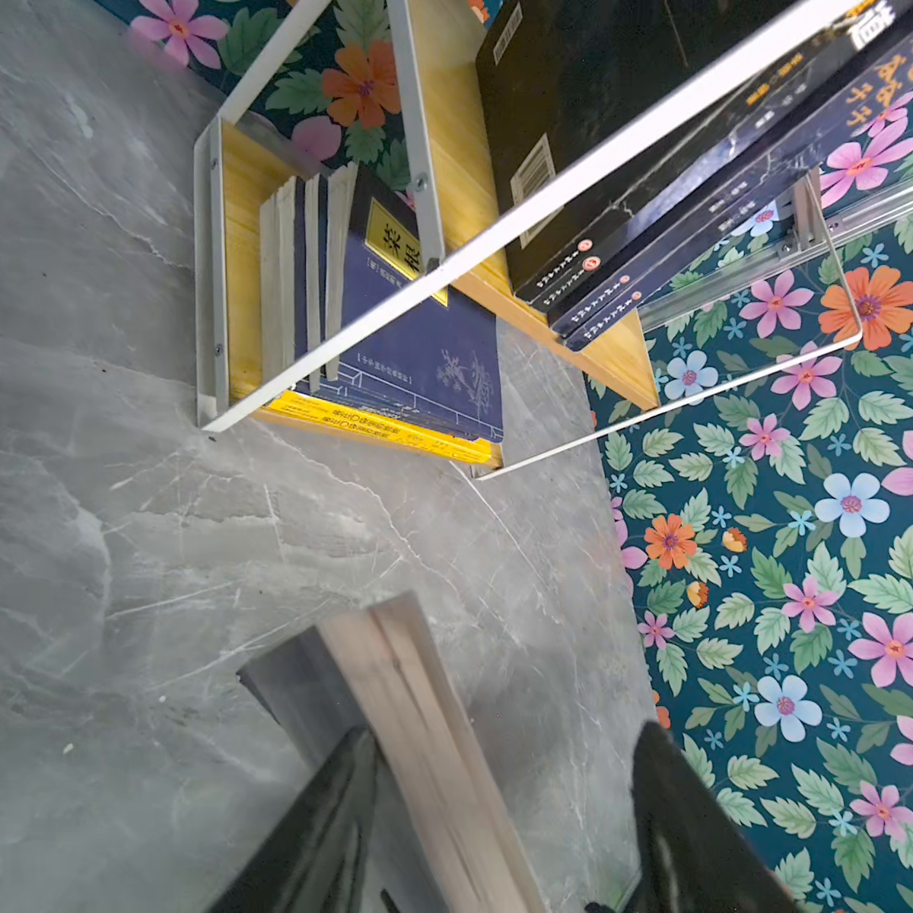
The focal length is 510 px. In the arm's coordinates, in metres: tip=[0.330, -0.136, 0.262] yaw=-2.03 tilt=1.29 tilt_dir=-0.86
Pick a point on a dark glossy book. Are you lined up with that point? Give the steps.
Dark glossy book: pixel (911, 49)
Spot straight below the gripper: (17, 811)
Gap right in the image ≈ 0.039 m
Gap up in the image ≈ 0.180 m
Image right, in the arm's axes = (cos(yaw), sin(yaw)) = (cos(-2.03), sin(-2.03)) = (-0.443, -0.896)
Image up, in the arm's axes = (-sin(yaw), cos(yaw)) = (0.896, -0.443)
Move = gap right × image right + gap up × image up = 0.039 × (-0.443, -0.896) + 0.180 × (0.896, -0.443) = (0.144, -0.115) m
Target = tip + move = (0.330, -0.136) + (0.144, -0.115) = (0.474, -0.251) m
Distance to move = √(0.144² + (-0.115)²) = 0.184 m
Lined up (within 0.02 m)? 0.184 ≥ 0.02, so no
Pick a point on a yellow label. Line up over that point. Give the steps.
Yellow label: pixel (394, 245)
Spot straight below the gripper: (17, 811)
Gap right in the image ≈ 0.035 m
Gap up in the image ≈ 0.297 m
Image right, in the arm's axes = (cos(yaw), sin(yaw)) = (cos(-2.03), sin(-2.03)) = (-0.443, -0.896)
Image up, in the arm's axes = (-sin(yaw), cos(yaw)) = (0.896, -0.443)
Move = gap right × image right + gap up × image up = 0.035 × (-0.443, -0.896) + 0.297 × (0.896, -0.443) = (0.251, -0.163) m
Target = tip + move = (0.330, -0.136) + (0.251, -0.163) = (0.581, -0.299) m
Distance to move = √(0.251² + (-0.163)²) = 0.299 m
Already lined up (within 0.02 m)? 0.299 ≥ 0.02, so no
